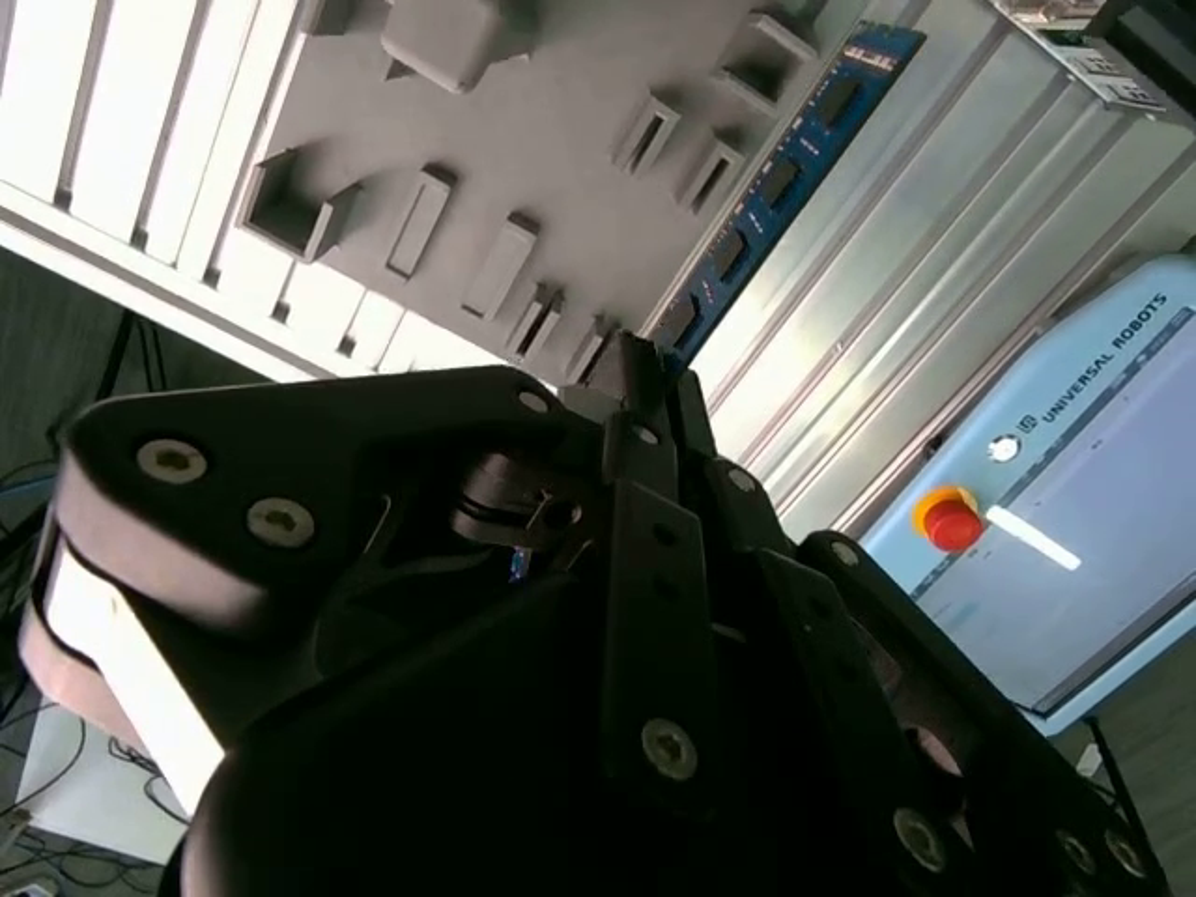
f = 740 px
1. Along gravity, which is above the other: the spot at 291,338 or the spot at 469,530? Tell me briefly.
The spot at 469,530 is higher.
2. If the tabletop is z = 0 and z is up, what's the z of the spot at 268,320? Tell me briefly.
Its height is 0.0 cm.
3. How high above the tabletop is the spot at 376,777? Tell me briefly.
Its height is 35.0 cm.
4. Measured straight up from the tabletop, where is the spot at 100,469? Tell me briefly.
Its height is 32.9 cm.
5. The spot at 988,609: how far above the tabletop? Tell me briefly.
Its height is 3.2 cm.
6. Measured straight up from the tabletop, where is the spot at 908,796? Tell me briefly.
Its height is 34.0 cm.
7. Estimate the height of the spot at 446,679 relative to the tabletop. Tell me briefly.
Its height is 33.8 cm.
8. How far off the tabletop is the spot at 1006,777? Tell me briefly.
It's 32.9 cm up.
